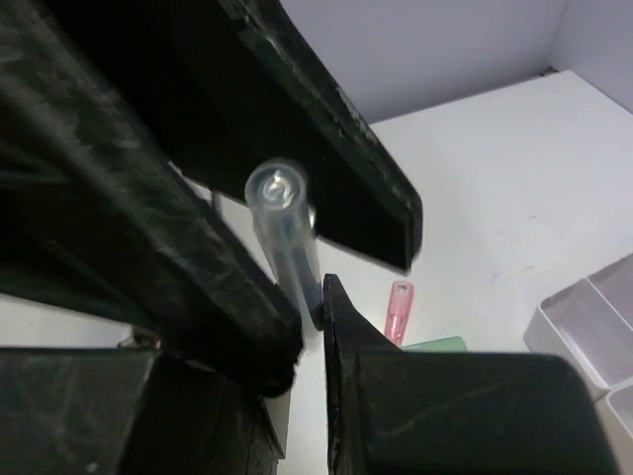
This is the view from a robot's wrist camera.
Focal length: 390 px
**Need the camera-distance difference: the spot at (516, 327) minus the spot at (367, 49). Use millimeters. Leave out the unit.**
-220

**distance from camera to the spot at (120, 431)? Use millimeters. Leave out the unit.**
31

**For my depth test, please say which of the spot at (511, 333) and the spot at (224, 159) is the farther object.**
spot at (511, 333)

